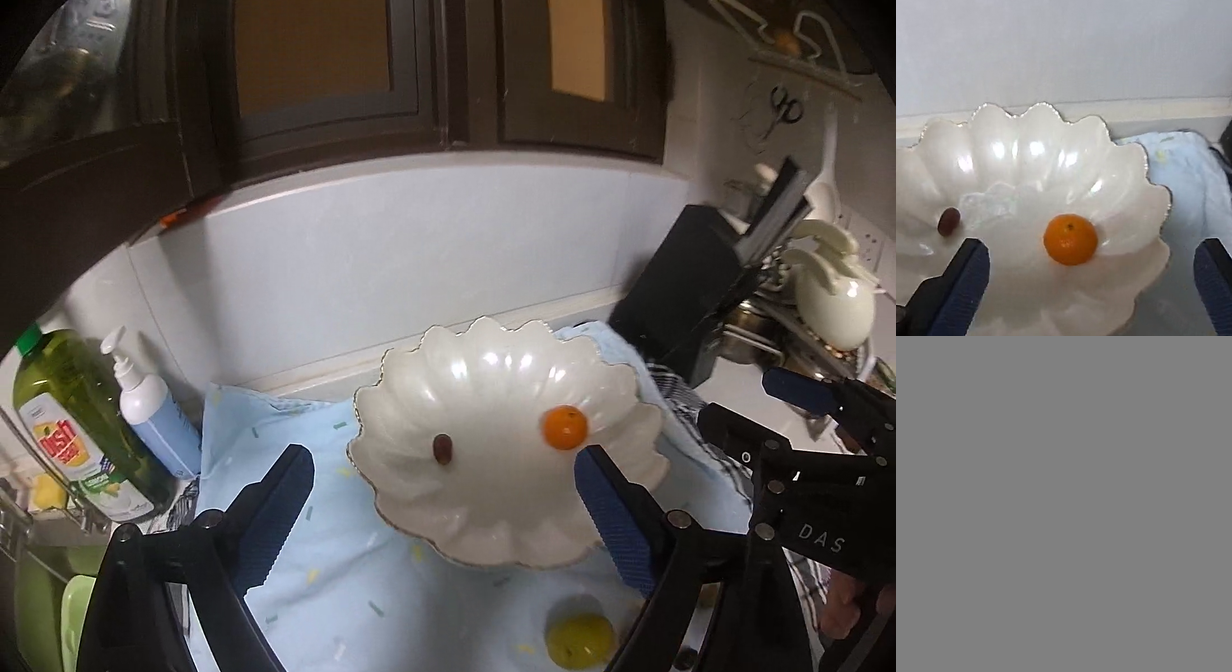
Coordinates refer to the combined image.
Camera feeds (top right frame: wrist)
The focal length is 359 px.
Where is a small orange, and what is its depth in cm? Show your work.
Position in the image: (1070, 240)
Edges: (1045, 230), (1095, 250)
Apparent size = sqrt((1095 - 1045)^2 + (250 - 230)^2) = 54 px
Physical size ≈ 4.6 cm
Distance = focal length * physical size / apparent size = 359 * 4.6 / 54 = 30.6 cm
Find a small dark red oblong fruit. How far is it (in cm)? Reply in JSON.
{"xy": [949, 222], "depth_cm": 32.5}
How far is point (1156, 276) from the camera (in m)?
0.235
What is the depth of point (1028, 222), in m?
0.345
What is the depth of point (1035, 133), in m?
0.390
